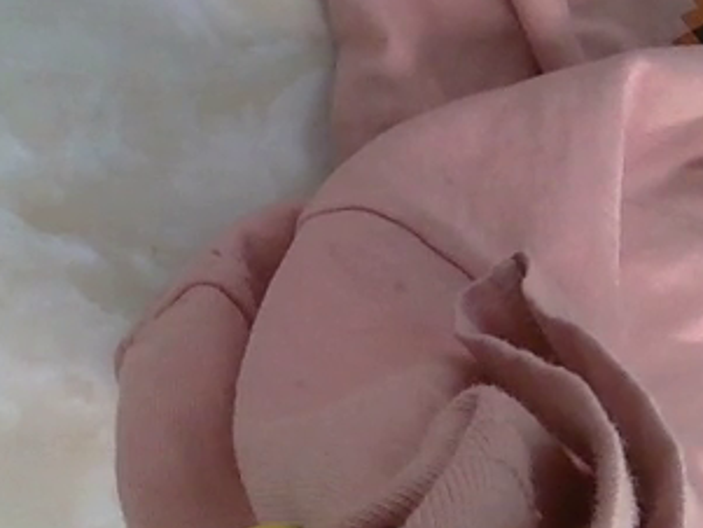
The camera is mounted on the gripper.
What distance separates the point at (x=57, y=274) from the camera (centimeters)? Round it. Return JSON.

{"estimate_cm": 26}

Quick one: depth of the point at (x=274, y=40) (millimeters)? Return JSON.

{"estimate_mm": 283}

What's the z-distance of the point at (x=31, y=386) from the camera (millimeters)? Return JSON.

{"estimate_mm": 252}

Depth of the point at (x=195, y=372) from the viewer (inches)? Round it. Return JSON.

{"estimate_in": 8}

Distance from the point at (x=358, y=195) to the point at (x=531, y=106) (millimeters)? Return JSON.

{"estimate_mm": 60}

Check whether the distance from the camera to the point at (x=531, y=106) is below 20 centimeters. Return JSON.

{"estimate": false}

